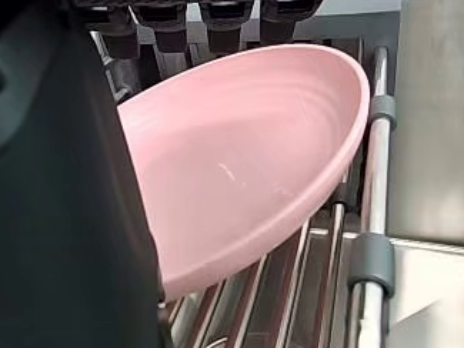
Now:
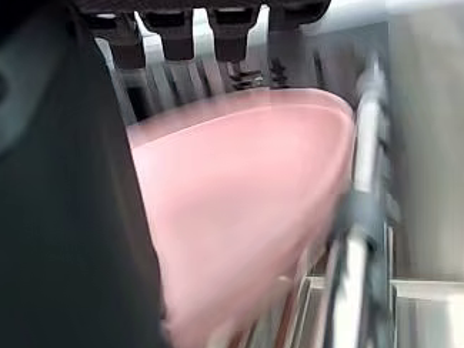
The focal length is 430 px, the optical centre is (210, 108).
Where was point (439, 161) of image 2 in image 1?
[437, 141]
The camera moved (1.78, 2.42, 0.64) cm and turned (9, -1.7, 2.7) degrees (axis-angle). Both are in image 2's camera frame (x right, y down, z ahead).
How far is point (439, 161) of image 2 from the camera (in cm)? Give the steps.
In image 1: (437, 141)
Lens distortion: small
Without the rotation = (437, 141) rotated by (-9, 1.7, -2.7) degrees = (462, 200)
Parallax in y = 200 - 161 = 39 px
Pixels from centre = 200 - 108 = 92 px
Depth = (focal length · move down - pixels from centre · move ahead) / parallax = (430 · 2.42 - 92 · 0.64) / 39 = (1040.6 - 58.88) / 39 = 981.72 / 39 = 25.2 cm
